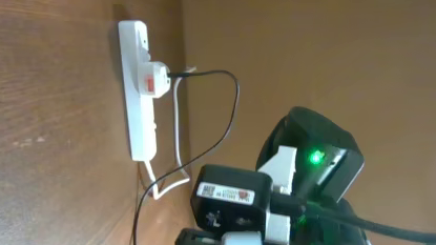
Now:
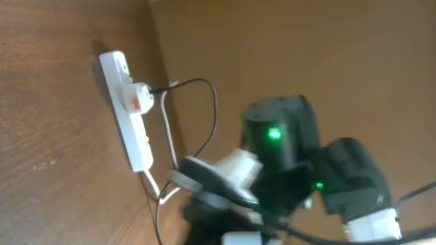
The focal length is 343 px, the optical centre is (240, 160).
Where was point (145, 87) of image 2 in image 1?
[164, 69]
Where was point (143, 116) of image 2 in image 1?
[155, 100]
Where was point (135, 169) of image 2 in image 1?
[134, 158]
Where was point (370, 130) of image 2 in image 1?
[388, 158]
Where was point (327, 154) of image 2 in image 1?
moved
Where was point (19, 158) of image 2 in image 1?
out of view
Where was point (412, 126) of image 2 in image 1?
[432, 162]
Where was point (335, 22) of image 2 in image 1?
[375, 37]
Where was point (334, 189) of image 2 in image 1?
moved
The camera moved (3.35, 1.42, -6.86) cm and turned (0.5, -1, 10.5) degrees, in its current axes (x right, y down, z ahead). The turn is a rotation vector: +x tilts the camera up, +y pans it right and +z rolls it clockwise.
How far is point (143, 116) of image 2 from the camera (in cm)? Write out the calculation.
In image 1: (155, 100)
Lens distortion: small
With the camera's turn undone = (155, 100) rotated by (-0.5, 1, -10.5) degrees = (152, 119)
Parallax in x = 152 - 143 = 9 px, too small to triangulate
Depth by eye ~ 69.6 cm
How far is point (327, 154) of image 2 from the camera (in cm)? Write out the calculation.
In image 1: it moved, so can't triangulate
Depth by eye ~ 36.2 cm
